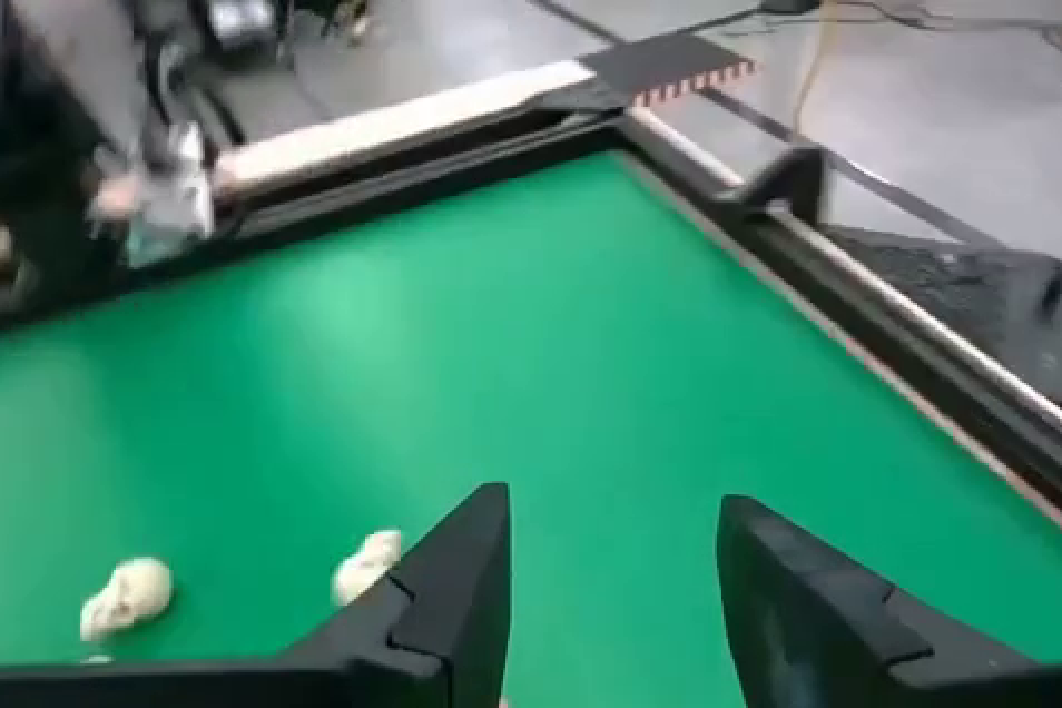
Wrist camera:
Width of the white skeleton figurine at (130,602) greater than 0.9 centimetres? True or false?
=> True.
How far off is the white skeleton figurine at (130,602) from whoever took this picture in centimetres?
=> About 26.8 centimetres.
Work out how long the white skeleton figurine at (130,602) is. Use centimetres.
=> About 3.4 centimetres.
